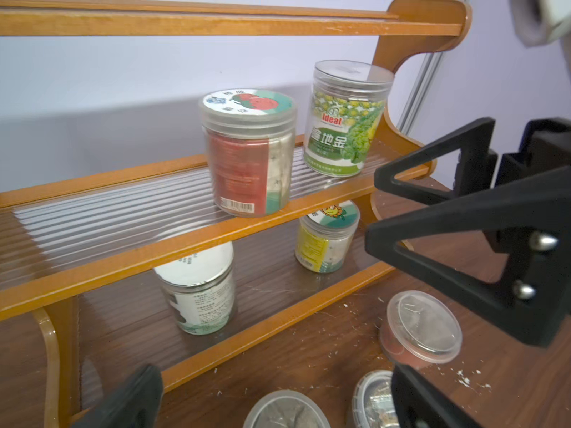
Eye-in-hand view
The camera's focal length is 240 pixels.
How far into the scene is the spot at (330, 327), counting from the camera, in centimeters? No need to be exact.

The spot at (330, 327) sits about 32 cm away.

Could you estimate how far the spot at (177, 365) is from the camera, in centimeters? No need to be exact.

Its depth is about 25 cm.

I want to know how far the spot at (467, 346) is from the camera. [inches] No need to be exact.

The depth is 13 in.

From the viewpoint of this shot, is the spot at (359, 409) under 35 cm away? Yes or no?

Yes

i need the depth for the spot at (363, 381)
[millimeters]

About 223 mm.

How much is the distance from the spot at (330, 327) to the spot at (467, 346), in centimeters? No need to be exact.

About 18 cm apart.

